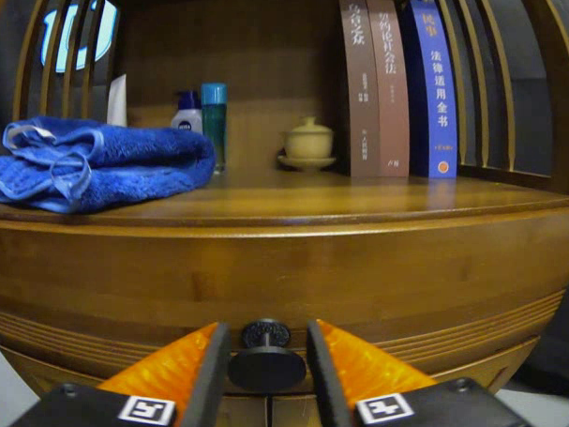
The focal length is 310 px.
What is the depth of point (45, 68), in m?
0.28
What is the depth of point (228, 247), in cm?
14.6
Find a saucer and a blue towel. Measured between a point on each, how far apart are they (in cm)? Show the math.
Saucer: pixel (305, 163), depth ~ 42.1 cm
Blue towel: pixel (113, 175), depth ~ 18.4 cm
Offset in the image plane ~ 15.7 cm
Depth offset = 42.1 - 18.4 = 23.7 cm
Distance = sqrt(offset in the image plane**2 + depth offset**2) = sqrt(15.7**2 + 23.7**2) = 28.4 cm
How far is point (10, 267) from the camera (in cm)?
14.9
